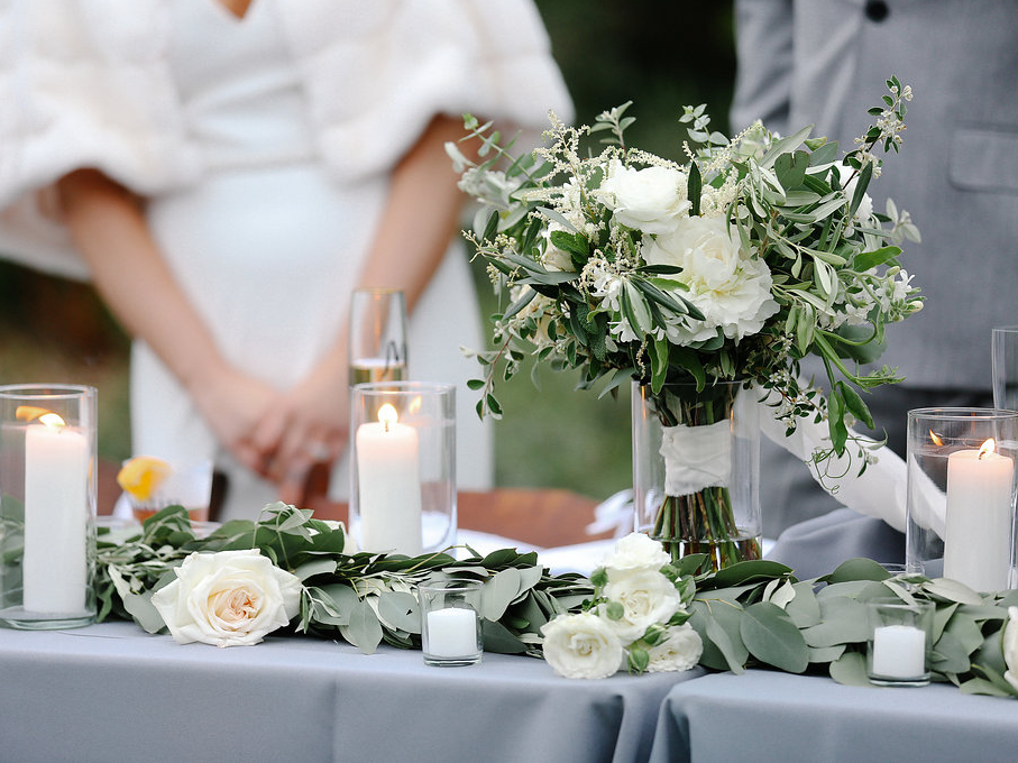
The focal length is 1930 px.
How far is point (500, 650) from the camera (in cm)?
144.9
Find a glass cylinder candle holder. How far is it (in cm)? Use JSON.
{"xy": [42, 505], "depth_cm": 154.5}
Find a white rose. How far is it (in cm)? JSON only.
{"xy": [227, 599], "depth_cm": 148.6}
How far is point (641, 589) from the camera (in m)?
1.387
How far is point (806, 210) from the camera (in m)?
1.487
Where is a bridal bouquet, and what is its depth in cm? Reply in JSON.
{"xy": [695, 272], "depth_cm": 146.6}
